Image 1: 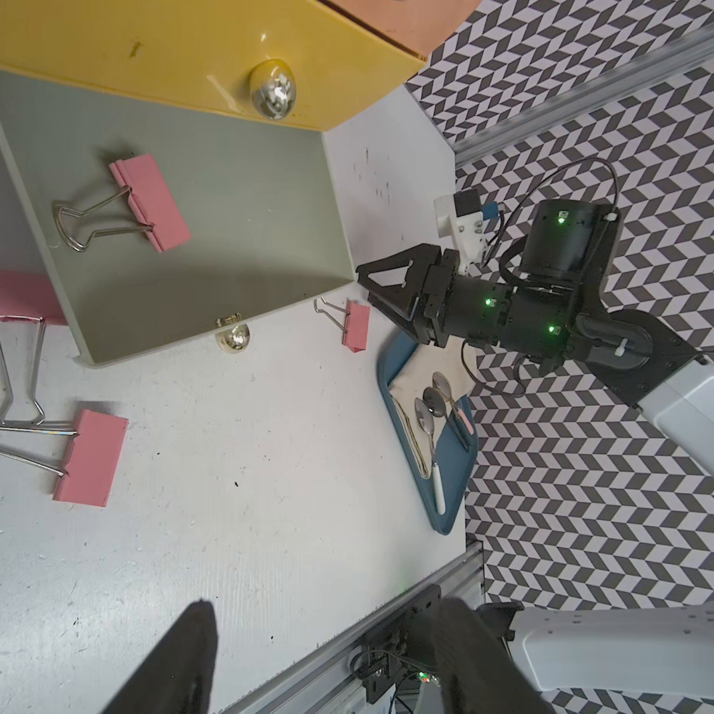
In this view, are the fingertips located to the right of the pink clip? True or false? False
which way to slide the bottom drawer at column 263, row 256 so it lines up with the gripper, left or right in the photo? Right
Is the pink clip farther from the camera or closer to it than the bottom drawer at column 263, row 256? Farther
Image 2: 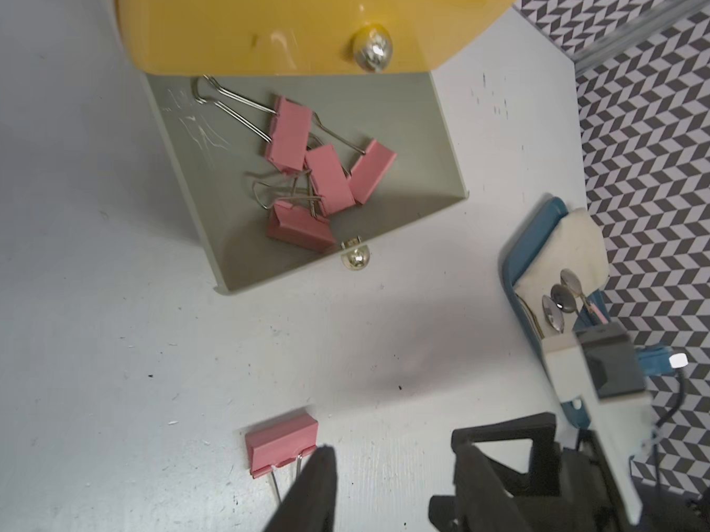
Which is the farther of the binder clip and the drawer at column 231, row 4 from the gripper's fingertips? The binder clip
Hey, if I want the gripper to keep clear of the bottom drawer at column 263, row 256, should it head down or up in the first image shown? Down
